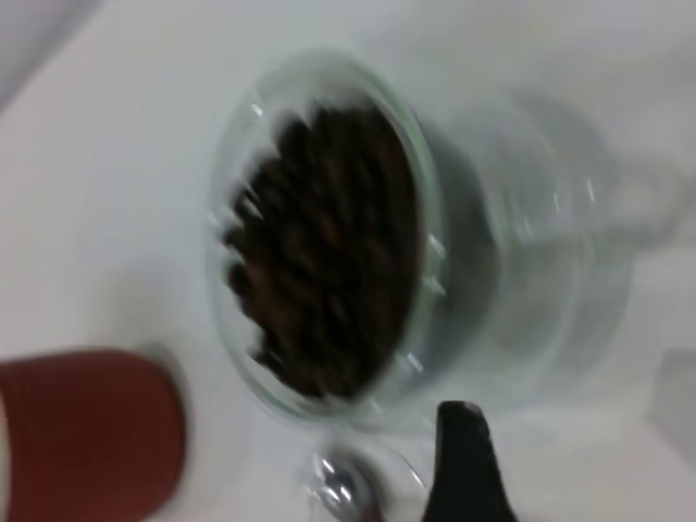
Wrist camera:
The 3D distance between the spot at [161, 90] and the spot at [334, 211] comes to 25 centimetres.
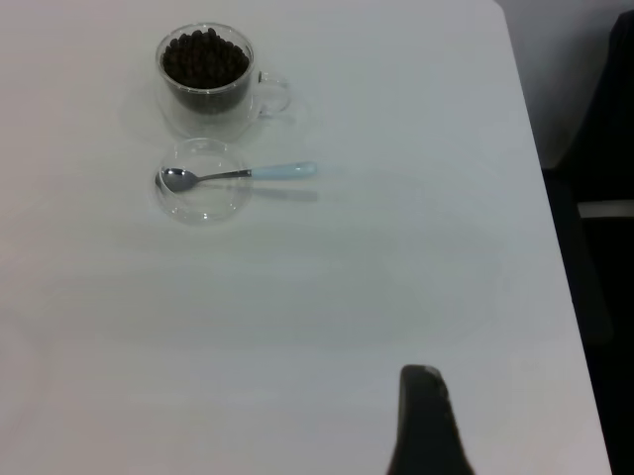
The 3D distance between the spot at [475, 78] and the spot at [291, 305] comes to 33 centimetres.
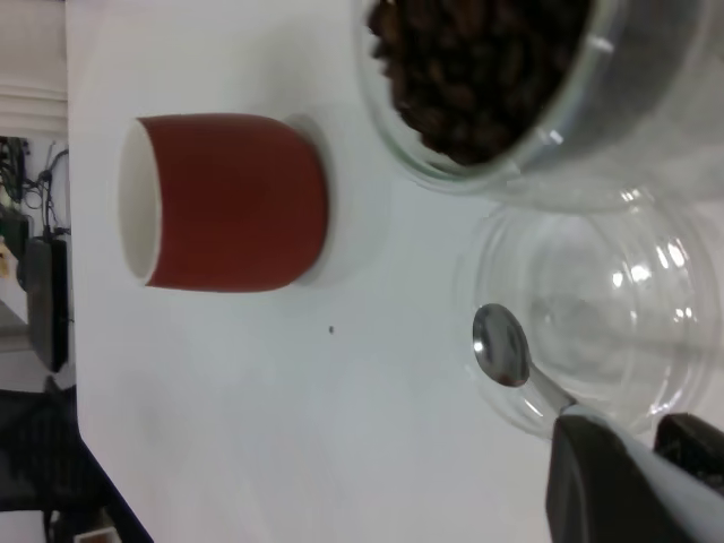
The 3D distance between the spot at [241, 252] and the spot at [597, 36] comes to 23 centimetres.
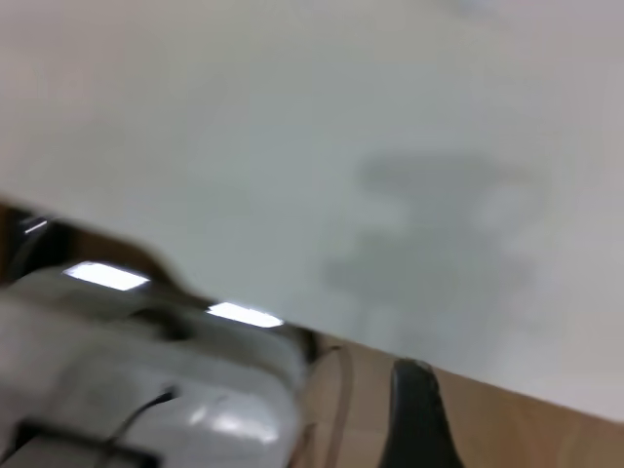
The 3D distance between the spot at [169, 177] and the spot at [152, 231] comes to 5 centimetres.
